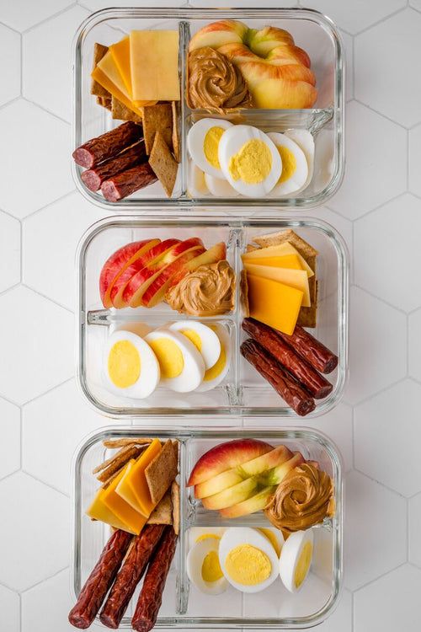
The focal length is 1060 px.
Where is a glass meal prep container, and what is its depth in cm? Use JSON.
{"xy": [241, 373], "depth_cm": 83.0}
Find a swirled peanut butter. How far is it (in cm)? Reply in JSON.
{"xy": [205, 291], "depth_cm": 78.6}
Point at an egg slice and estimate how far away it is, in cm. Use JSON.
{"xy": [249, 160], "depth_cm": 79.0}
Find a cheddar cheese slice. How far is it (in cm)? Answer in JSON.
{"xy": [139, 482], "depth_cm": 80.0}
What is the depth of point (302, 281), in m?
0.803
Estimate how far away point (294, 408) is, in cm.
80.7
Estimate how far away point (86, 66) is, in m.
0.806
